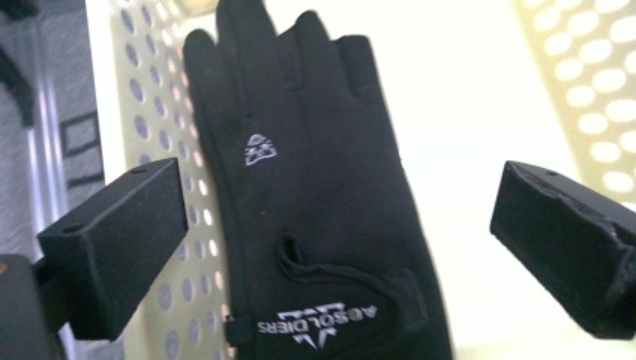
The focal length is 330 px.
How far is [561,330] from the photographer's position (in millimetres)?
154

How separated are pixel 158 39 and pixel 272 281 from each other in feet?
0.40

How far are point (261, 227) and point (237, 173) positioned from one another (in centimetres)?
2.8

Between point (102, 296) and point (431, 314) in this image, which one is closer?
point (102, 296)

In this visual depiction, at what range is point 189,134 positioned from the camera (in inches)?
6.30

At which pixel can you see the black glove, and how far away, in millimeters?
(315, 195), 143 millimeters

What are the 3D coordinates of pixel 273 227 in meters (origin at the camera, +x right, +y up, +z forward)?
(-0.019, -0.020, 0.142)

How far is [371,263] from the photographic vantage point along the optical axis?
136mm

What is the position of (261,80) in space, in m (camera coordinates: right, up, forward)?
(-0.027, 0.049, 0.158)

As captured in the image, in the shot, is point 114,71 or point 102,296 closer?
point 102,296

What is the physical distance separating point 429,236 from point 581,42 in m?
0.12

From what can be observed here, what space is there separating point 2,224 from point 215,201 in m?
0.89

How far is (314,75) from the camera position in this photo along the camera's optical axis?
0.516 ft

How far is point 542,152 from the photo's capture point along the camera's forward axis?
170mm

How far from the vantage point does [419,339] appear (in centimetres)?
13.4

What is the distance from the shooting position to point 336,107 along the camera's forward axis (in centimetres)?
15.3

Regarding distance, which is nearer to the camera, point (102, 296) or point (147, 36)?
point (102, 296)

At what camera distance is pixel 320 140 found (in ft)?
0.49

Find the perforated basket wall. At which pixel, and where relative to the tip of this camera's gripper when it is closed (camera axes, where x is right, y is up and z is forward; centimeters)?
(150, 90), offset (-7.8, 3.9, 2.1)
